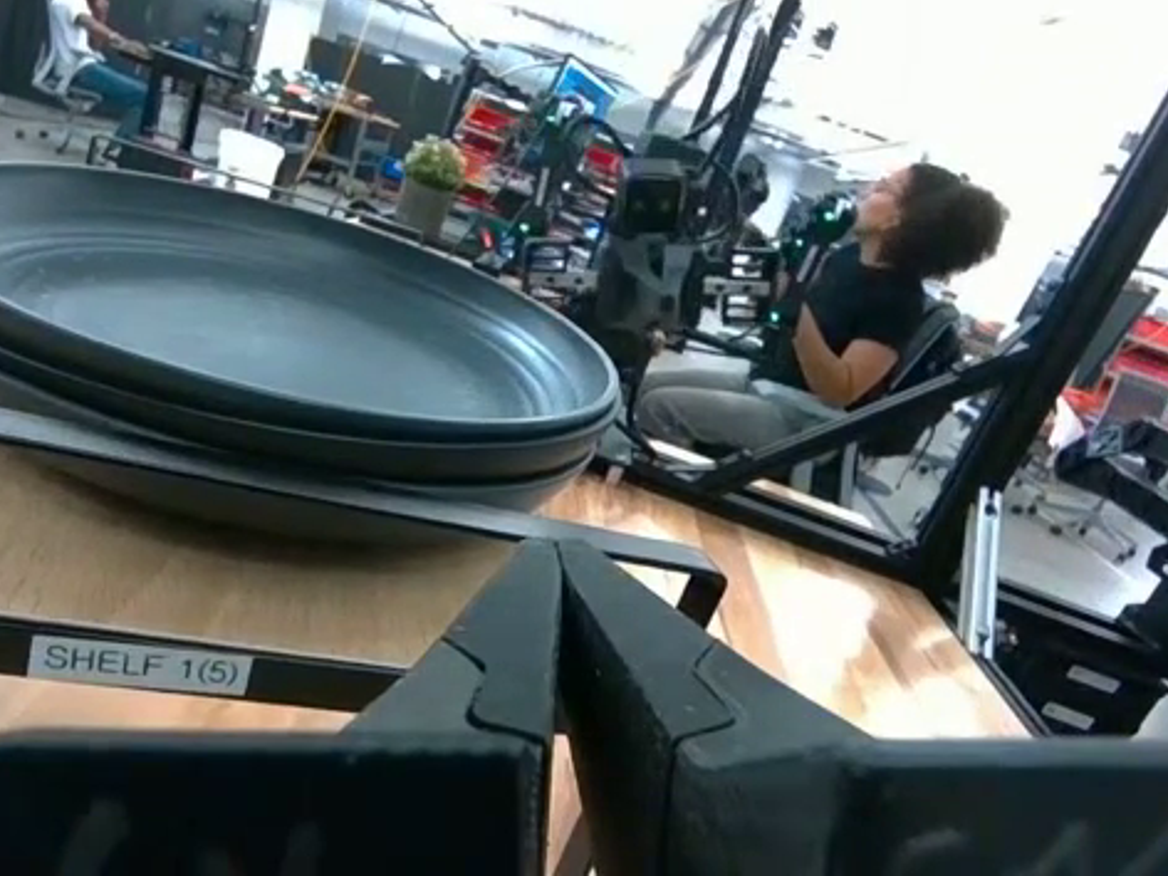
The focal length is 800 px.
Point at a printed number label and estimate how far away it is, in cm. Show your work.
Position in the image: (80, 661)
Opposite edges: (31, 656), (248, 676)
Size in the image = sqrt((248 - 31)^2 + (676 - 656)^2) = 218 px
Physical size ≈ 3.7 cm
Distance from the camera = focal length * physical size / size in the image = 800 * 3.7 / 218 = 13.6 cm
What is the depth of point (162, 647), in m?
0.14
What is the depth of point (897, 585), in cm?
75.3
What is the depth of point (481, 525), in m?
0.17
